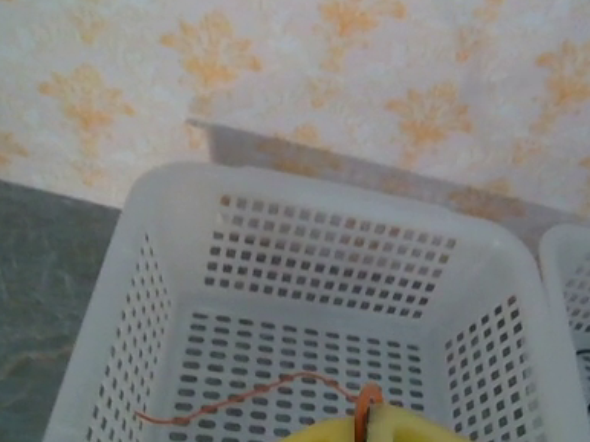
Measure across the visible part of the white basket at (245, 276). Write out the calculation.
Physical size ~ 27.8 cm
Edge pixels: (62, 382), (548, 312)
Apparent size = sqrt((548 - 62)**2 + (382 - 312)**2) = 491 px
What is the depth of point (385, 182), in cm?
43.7
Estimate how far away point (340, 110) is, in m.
0.39
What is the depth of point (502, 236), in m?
0.41
